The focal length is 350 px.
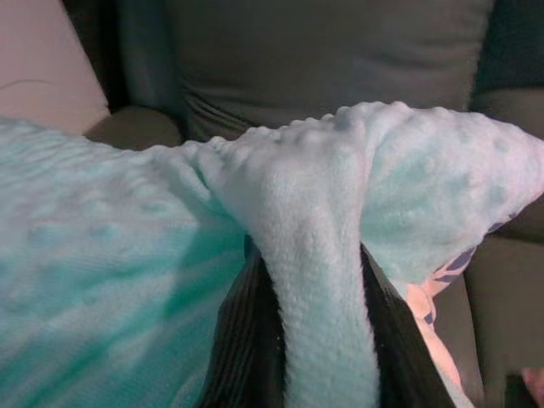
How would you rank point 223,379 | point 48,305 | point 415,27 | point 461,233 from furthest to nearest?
point 415,27, point 461,233, point 48,305, point 223,379

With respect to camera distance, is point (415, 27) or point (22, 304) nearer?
point (22, 304)

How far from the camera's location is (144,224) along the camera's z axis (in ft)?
0.372

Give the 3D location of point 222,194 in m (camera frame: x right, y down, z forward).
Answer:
(-0.015, -0.002, 0.102)

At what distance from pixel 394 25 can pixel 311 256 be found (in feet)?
1.635

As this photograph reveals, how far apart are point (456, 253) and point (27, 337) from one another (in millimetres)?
134

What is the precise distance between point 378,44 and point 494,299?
397mm

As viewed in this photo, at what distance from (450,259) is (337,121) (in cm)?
6.3

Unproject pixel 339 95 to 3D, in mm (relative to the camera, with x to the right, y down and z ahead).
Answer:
(99, -158, 524)

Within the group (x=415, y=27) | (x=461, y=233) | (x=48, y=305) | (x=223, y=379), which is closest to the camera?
(x=223, y=379)

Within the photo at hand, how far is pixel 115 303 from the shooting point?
3.81 inches

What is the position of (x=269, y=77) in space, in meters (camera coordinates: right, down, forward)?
(-0.006, -0.189, 0.537)

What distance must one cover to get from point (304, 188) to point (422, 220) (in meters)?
0.061

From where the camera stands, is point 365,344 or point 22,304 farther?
point 22,304

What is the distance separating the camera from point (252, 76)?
1.790ft

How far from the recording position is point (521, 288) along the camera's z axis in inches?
19.74

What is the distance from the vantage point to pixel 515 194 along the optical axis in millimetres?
126

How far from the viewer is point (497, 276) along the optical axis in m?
0.525

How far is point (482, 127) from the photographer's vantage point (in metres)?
0.135

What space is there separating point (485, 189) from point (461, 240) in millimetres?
19

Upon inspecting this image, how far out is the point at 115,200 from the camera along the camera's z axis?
0.131 meters

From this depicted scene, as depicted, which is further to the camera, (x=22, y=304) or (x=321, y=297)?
(x=22, y=304)

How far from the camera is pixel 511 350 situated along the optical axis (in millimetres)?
435
